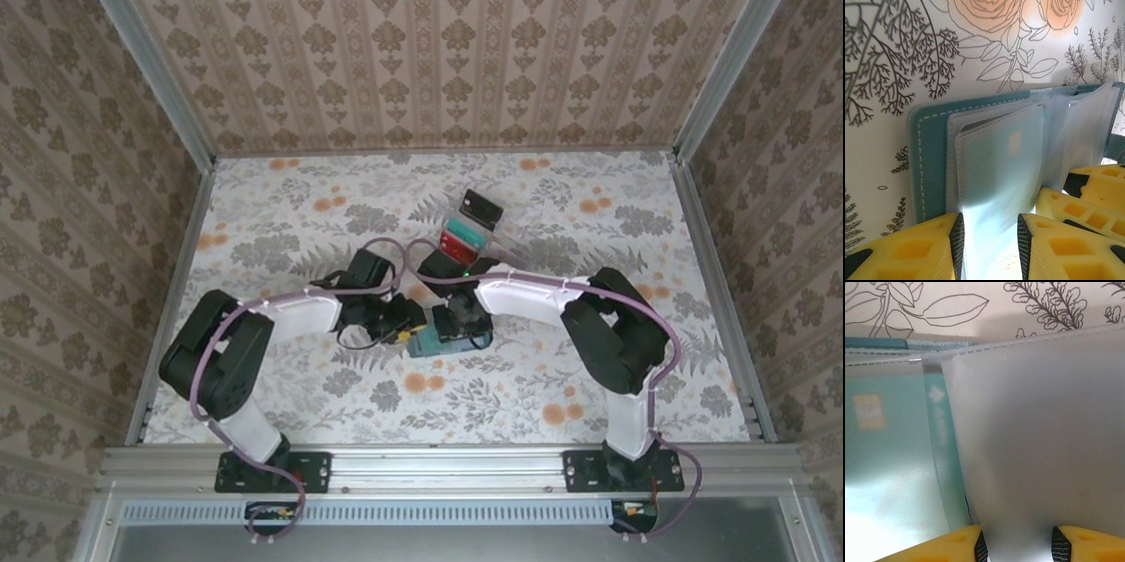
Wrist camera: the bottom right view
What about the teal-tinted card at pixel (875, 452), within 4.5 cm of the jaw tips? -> no
